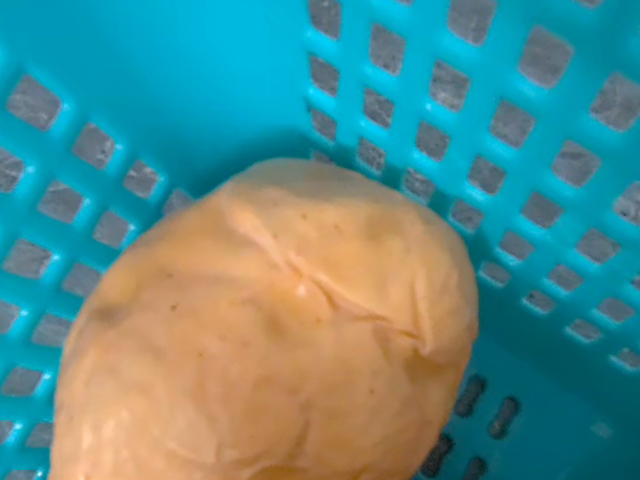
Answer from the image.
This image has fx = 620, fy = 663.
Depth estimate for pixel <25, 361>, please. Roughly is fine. 12 centimeters.
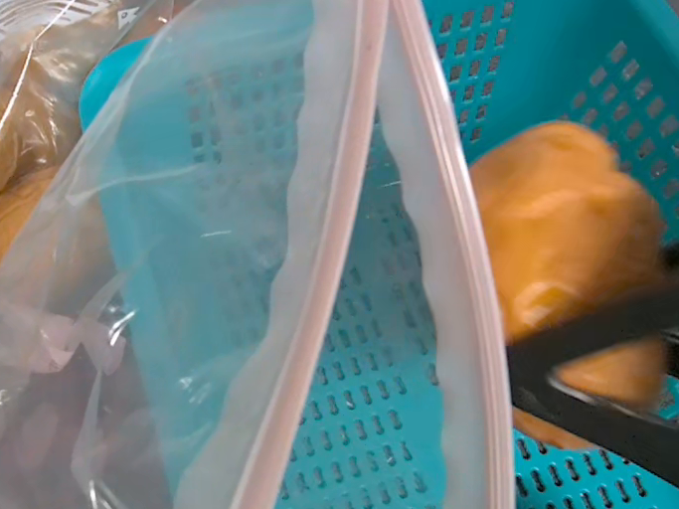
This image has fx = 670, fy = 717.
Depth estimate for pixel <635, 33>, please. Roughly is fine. 34 centimeters.
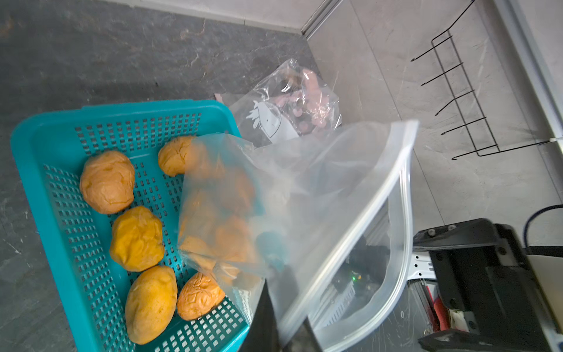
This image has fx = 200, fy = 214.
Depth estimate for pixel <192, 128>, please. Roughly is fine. 38 centimeters.
